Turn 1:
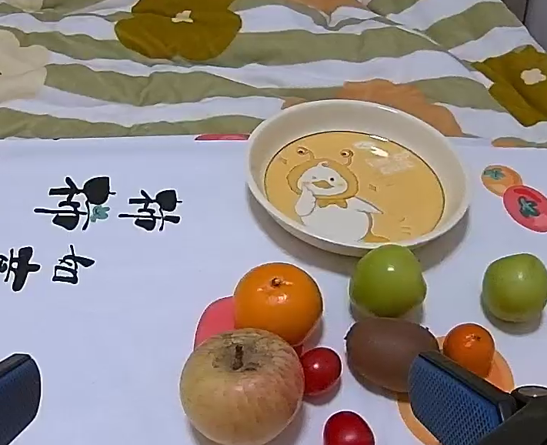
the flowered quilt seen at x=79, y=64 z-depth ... 97 cm
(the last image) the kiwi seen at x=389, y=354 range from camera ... 36 cm
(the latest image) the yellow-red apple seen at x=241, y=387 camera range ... 30 cm
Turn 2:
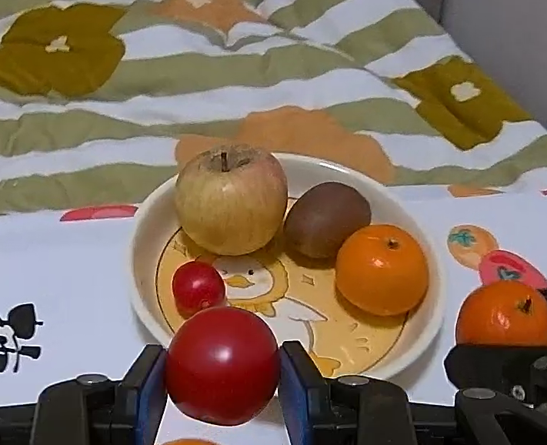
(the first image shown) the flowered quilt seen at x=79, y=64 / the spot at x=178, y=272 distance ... 68 cm
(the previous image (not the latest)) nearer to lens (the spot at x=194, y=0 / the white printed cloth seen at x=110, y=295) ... the white printed cloth seen at x=110, y=295
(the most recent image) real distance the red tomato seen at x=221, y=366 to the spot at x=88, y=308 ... 23 cm
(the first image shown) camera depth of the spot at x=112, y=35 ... 106 cm
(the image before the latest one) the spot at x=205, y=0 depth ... 109 cm
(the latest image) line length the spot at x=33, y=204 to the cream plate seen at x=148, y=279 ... 41 cm
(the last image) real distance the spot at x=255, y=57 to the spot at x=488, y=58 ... 71 cm
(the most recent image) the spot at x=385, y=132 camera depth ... 81 cm
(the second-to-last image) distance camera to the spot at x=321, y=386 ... 36 cm
